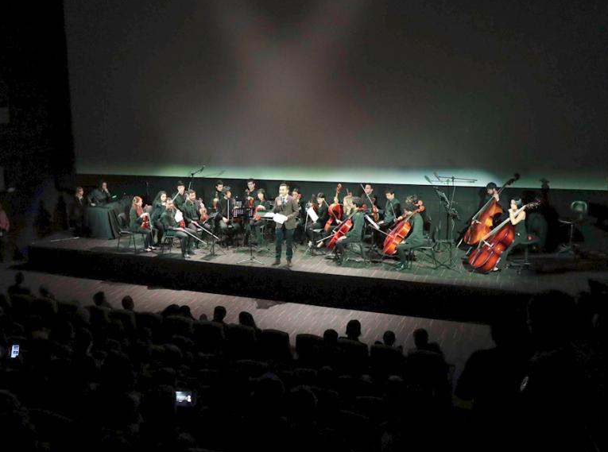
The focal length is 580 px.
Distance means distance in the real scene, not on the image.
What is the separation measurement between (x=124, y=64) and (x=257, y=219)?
17.8 feet

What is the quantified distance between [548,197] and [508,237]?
2.09 meters

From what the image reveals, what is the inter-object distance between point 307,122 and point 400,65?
2.27m

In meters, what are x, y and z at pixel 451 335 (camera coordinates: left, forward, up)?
(-2.02, 7.89, -1.50)

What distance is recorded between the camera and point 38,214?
13.4 m

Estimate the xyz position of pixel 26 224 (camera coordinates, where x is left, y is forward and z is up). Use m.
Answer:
(6.25, 13.04, 0.04)

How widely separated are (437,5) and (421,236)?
4575 mm

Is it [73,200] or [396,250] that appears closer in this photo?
[396,250]

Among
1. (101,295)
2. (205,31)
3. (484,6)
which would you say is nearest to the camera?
(101,295)

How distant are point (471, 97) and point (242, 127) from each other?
16.2ft

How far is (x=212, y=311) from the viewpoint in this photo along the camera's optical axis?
8.93 meters

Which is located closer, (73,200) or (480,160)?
(480,160)

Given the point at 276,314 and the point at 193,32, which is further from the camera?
the point at 193,32

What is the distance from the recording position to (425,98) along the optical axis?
37.2 ft

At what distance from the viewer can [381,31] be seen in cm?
1141

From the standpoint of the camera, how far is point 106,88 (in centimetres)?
1373

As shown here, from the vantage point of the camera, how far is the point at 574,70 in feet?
33.9

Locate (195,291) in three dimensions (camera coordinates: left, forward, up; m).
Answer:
(1.88, 10.08, -1.15)

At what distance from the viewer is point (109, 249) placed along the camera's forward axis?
11.5 m

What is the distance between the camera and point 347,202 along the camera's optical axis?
10658mm

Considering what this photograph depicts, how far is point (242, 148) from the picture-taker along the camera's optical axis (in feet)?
42.5

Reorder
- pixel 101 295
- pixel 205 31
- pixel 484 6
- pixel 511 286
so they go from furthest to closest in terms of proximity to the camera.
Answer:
pixel 205 31 → pixel 484 6 → pixel 511 286 → pixel 101 295

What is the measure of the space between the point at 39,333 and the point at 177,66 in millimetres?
8370
